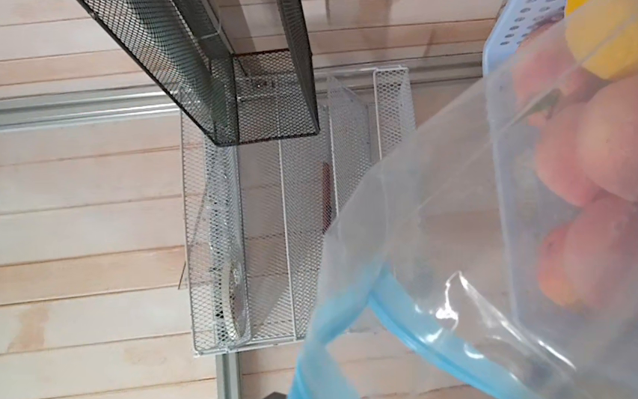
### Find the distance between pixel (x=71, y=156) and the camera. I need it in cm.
Roughly 86.0 centimeters.

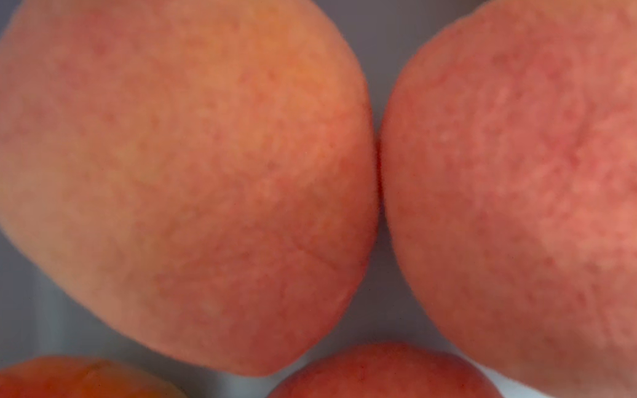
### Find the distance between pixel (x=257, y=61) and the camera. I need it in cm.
Roughly 6.6 centimeters.

